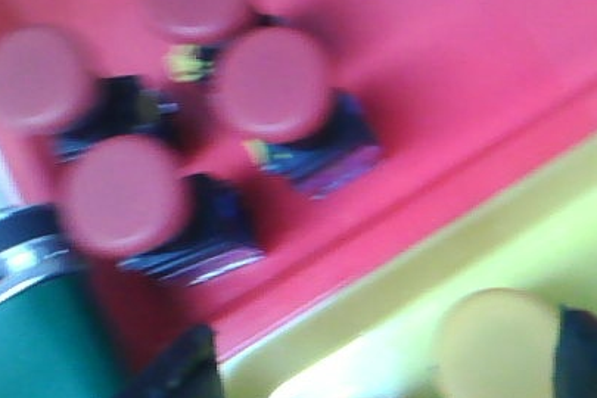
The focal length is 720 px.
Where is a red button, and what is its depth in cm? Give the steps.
Position in the image: (271, 78)
Endpoints: (273, 27), (273, 142)
Apparent size = 142 − 27 = 115 px
True size ≈ 3.6 cm
Distance = focal length × true size ÷ apparent size = 720 × 3.6 ÷ 115 = 22.5 cm
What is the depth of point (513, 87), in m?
0.292
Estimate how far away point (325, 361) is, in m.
0.274
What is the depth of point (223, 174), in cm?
29.8
